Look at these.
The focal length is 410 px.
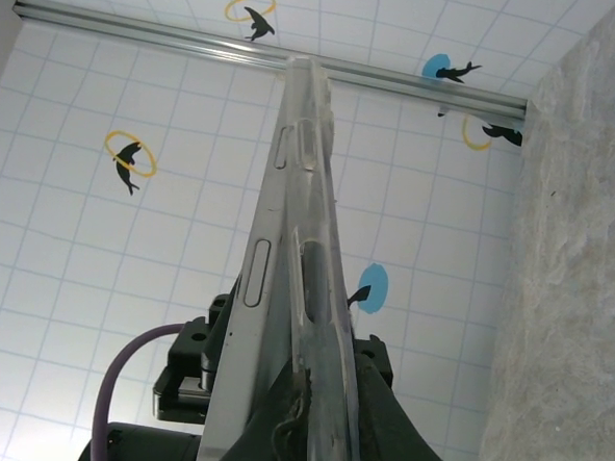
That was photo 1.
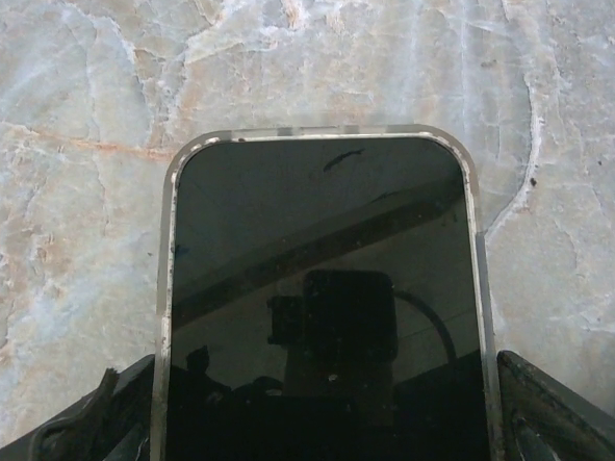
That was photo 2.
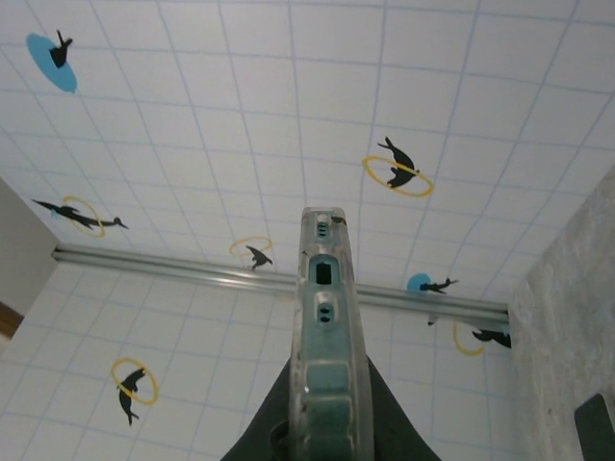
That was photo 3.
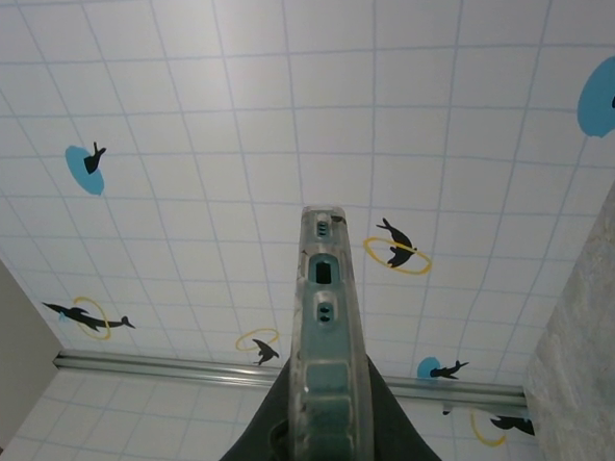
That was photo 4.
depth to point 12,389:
177.9 centimetres
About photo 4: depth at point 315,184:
54.1 centimetres
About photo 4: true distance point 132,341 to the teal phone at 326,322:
87.1 centimetres
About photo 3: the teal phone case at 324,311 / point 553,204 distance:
57.0 centimetres
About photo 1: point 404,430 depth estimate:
6.1 centimetres
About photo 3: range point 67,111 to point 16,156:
18.9 centimetres
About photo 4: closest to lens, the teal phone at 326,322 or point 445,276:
The teal phone at 326,322
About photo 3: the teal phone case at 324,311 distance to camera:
7.9 centimetres
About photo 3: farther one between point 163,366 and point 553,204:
Point 163,366
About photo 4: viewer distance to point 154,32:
45.0 centimetres
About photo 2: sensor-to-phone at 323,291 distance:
9.7 centimetres
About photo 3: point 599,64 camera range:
37.8 centimetres
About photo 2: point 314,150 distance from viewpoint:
10.6 centimetres
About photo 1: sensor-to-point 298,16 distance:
65.2 centimetres
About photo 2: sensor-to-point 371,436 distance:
9.0 centimetres
